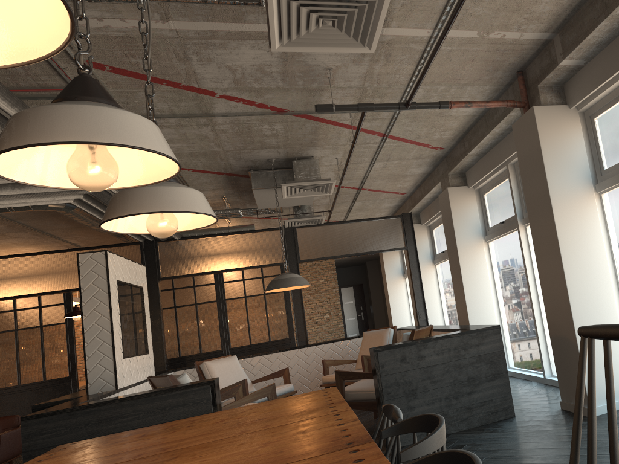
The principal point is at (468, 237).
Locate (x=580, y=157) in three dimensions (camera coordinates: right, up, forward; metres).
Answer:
(0.99, 0.71, 4.48)

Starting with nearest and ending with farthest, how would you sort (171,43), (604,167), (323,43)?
(323,43) → (171,43) → (604,167)

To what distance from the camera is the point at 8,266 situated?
22.6 feet

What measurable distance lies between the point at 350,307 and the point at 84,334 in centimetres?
1089

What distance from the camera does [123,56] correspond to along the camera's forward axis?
3.40m

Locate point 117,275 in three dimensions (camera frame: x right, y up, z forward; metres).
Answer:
(-3.43, -0.37, 4.92)

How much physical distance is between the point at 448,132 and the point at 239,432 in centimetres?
474

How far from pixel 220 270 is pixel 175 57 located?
487 centimetres

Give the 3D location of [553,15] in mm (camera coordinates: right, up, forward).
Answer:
(632, 1674, 3795)

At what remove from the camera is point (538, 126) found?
4.39 m

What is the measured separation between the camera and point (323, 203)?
338 inches

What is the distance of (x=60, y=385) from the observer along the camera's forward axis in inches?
303

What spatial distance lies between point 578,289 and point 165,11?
350 cm

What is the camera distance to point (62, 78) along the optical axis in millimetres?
3533

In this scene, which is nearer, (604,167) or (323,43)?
(323,43)

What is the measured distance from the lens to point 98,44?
10.6ft

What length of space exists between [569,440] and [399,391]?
1452 mm

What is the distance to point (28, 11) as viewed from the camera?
0.70 meters

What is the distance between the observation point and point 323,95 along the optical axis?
448 cm

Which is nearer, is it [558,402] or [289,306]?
[558,402]

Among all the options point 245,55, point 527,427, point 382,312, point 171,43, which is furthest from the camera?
point 382,312

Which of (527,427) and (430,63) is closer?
(430,63)

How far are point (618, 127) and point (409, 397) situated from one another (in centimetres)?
287
